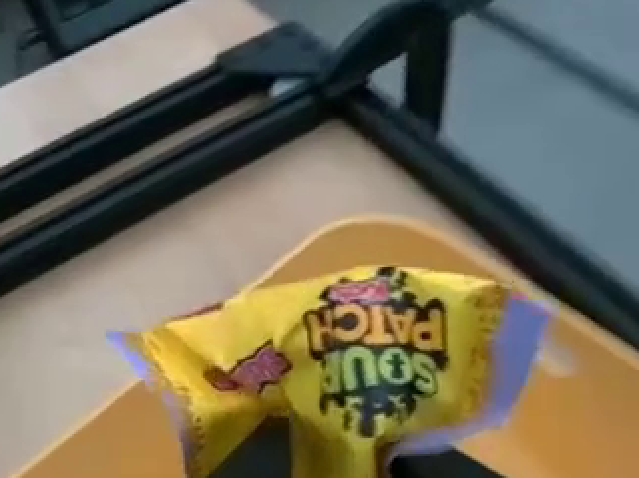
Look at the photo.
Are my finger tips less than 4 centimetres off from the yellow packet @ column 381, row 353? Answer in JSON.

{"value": true}

